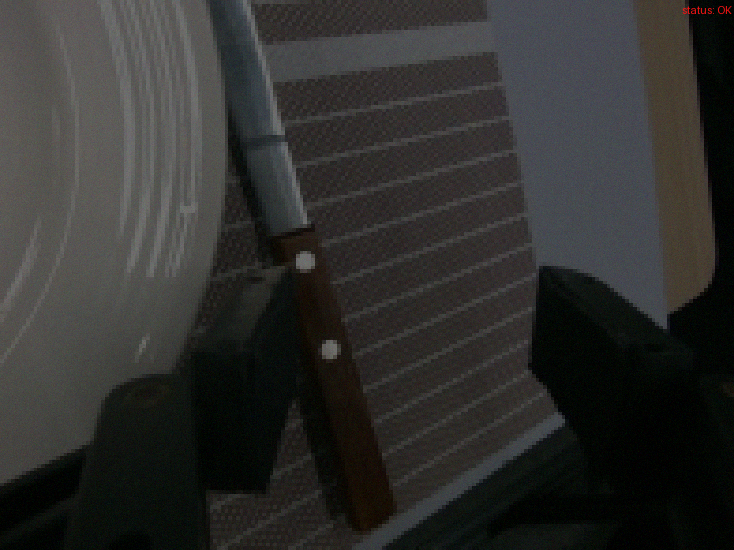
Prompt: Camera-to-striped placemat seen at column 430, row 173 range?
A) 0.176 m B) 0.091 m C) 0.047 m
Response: A

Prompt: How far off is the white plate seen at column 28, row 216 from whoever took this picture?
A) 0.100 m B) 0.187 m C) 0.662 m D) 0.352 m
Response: A

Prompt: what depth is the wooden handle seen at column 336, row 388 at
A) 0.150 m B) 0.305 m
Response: A

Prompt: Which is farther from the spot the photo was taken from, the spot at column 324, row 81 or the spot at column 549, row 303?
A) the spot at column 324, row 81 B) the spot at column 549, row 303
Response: A

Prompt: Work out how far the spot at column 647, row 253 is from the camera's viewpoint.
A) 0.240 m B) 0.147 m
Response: A

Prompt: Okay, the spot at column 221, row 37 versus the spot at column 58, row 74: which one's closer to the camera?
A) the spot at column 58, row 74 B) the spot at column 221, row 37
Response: A

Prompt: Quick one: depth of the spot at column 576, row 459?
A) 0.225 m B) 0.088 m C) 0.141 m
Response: A

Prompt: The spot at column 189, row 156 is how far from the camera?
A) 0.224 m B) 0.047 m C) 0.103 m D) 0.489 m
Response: C

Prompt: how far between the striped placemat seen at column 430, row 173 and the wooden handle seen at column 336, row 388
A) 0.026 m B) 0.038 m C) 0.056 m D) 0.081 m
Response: D

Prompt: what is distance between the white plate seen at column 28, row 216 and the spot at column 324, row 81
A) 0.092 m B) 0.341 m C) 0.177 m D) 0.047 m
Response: A

